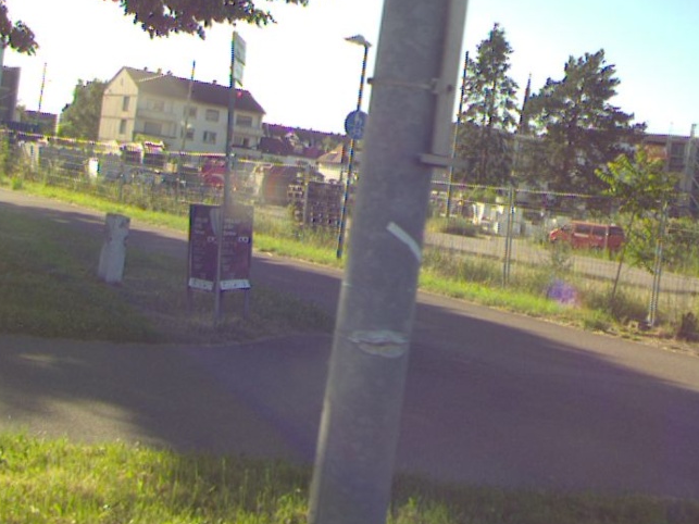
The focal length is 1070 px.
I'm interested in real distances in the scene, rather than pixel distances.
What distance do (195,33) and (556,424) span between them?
633 cm

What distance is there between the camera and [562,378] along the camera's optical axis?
1082 cm

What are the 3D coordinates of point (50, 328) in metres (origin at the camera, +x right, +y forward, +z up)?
(-2.70, 9.83, -0.58)

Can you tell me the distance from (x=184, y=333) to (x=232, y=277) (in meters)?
1.00

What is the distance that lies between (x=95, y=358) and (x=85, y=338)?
949mm

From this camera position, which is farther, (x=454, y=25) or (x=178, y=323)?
(x=178, y=323)

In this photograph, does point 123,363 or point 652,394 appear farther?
point 652,394

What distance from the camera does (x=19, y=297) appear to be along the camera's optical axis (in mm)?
11460

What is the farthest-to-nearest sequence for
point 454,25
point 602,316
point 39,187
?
point 39,187 → point 602,316 → point 454,25

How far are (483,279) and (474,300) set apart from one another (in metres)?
2.82

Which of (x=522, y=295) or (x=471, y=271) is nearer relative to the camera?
(x=522, y=295)

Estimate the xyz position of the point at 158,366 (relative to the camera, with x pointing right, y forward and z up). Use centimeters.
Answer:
(-155, 882, -82)

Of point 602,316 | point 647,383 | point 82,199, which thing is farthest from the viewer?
point 82,199

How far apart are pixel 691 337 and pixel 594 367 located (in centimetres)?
511

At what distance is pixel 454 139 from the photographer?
261 cm

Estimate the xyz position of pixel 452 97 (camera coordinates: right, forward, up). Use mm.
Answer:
(250, 2555, 381)

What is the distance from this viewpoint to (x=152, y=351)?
376 inches

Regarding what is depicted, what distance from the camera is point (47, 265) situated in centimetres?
1446

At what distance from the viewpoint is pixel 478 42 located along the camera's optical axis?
2.46m

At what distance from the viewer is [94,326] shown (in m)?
10.2

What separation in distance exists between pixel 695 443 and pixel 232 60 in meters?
5.95

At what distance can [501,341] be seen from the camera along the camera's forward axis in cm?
1311

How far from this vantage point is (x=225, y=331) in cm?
1097
